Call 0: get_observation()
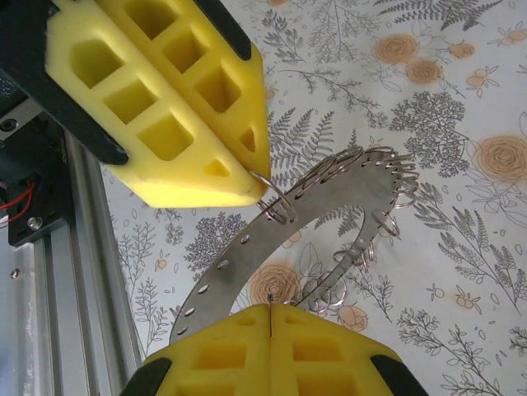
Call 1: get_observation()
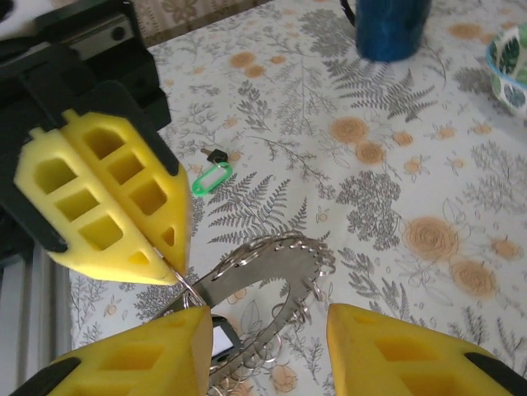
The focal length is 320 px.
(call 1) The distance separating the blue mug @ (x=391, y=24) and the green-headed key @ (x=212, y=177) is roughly 27.0 centimeters.
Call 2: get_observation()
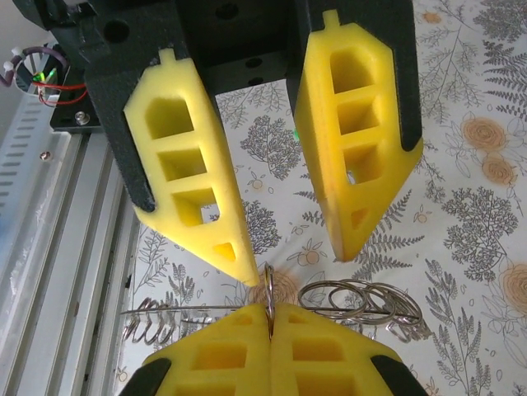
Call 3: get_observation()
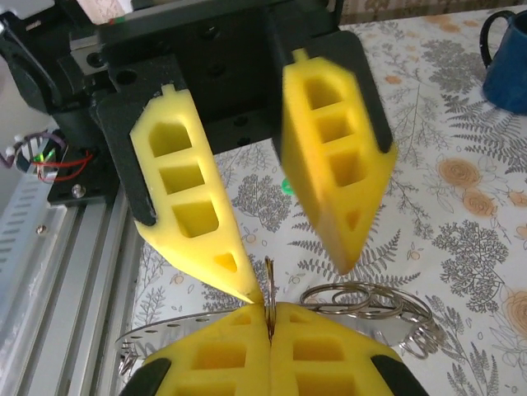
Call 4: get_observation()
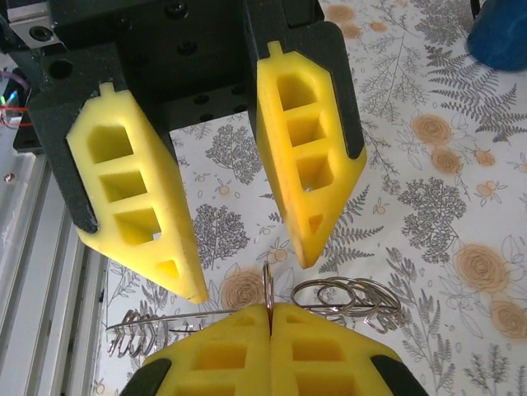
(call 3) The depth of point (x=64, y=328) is 25.6 centimeters.
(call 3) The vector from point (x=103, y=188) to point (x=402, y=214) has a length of 30.1 centimeters.
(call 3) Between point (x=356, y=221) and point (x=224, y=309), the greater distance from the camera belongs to point (x=224, y=309).
